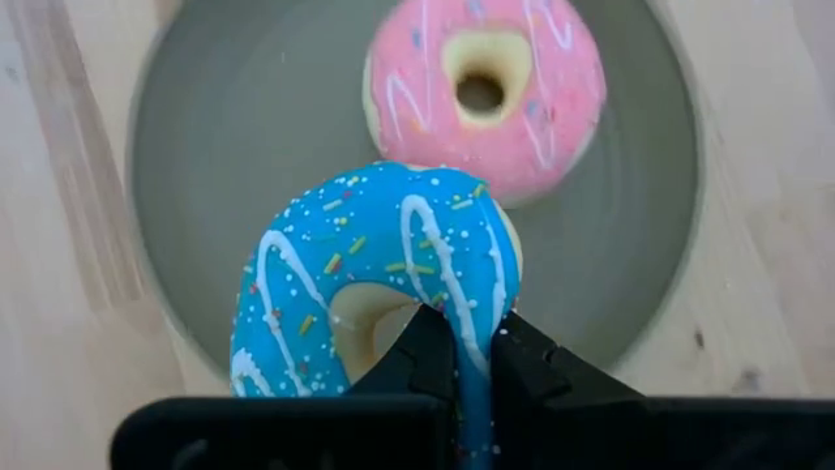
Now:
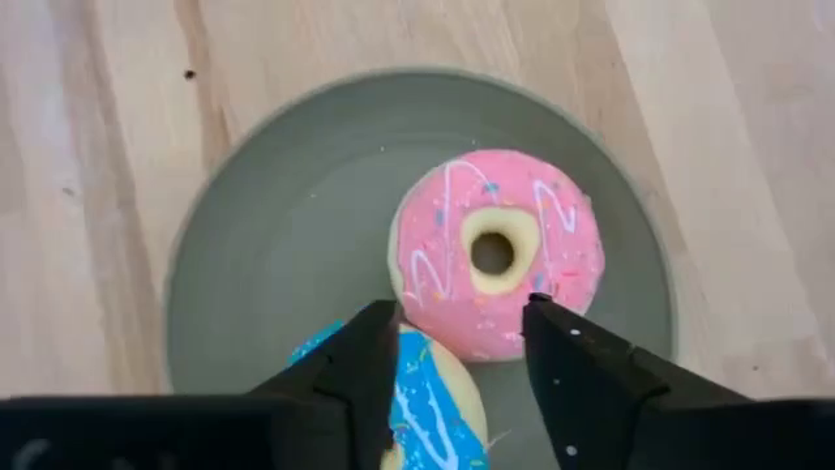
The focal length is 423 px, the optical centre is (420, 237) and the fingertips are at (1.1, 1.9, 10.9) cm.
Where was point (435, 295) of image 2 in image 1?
[414, 124]
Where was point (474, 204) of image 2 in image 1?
[455, 24]
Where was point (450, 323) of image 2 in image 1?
[433, 155]
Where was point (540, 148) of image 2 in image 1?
out of view
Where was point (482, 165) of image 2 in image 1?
out of view
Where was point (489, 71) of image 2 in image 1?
out of view
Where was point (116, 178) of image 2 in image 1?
[61, 52]
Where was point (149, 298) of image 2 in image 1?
[111, 182]
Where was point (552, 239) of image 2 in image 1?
[546, 58]
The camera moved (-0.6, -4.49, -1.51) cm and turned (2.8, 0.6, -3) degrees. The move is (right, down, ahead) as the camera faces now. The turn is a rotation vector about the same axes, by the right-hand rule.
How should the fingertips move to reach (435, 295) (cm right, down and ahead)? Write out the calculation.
Match in image 1: (414, 124)
Lens distortion: small
Without the rotation = (414, 124) rotated by (-2.8, -0.6, 3) degrees = (415, 146)
Shift in y = 146 - 295 = -149 px
Pixels from centre = 146 - 237 = -91 px
Depth = (focal length * move down - pixels from centre * move ahead) / shift = (423 * (-4.49) - (-91) * (-1.51)) / (-149) = (-1899.27 - 137.41) / (-149) = -2036.68 / (-149) = 13.7 cm
Right of the camera = (x - centre x) * depth / focal length = (435 - 420) * 13.7 / 423 = 0.5 cm
Down from the camera = (y - centre y) * depth / focal length = (295 - 237) * 13.7 / 423 = 1.9 cm
From the fingertips = (right, down, depth) - fingertips = (0.5, 1.9, 13.7) - (1.1, 1.9, 10.9) = (-0.6, 0.0, 2.8) cm
Is that point where the fingertips would close? no
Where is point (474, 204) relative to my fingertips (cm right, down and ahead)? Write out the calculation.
Match in image 1: (455, 24)
Lens distortion: small
Without the rotation = (455, 24) rotated by (-2.8, -0.6, 3) degrees = (460, 51)
Shift in y = 51 - 204 = -153 px
Pixels from centre = 51 - 237 = -186 px
Depth = (focal length * move down - pixels from centre * move ahead) / shift = (423 * (-4.49) - (-186) * (-1.51)) / (-153) = (-1899.27 - 280.86) / (-153) = -2180.13 / (-153) = 14.2 cm
Right of the camera = (x - centre x) * depth / focal length = (474 - 420) * 14.2 / 423 = 1.8 cm
Down from the camera = (y - centre y) * depth / focal length = (204 - 237) * 14.2 / 423 = -1.1 cm
From the fingertips = (right, down, depth) - fingertips = (1.8, -1.1, 14.2) - (1.1, 1.9, 10.9) = (0.7, -3.0, 3.3) cm
Is that point where the fingertips would close? no
